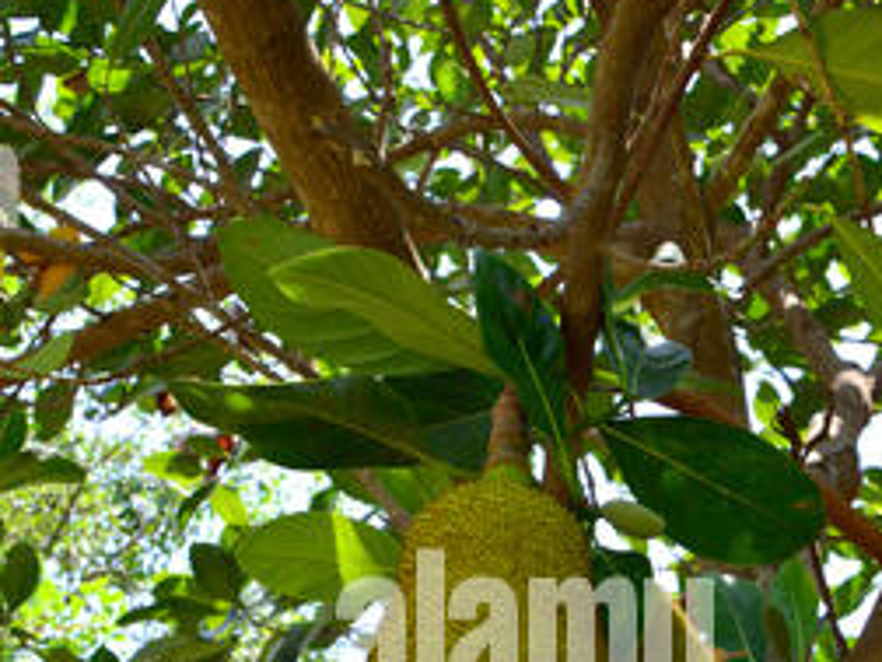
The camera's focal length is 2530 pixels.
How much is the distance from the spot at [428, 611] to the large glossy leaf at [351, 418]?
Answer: Straight line: 0.17 m.
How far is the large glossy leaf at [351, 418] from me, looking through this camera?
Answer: Somewhere near 1.86 m.
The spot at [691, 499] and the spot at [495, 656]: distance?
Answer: Estimated: 0.21 m.
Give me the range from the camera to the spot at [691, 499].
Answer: The depth is 1.85 m.
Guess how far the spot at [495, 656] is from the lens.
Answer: The camera is 1.75 m from the spot at [495, 656].
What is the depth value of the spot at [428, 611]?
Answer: 1.79 m, roughly.
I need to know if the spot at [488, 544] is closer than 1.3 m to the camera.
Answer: no
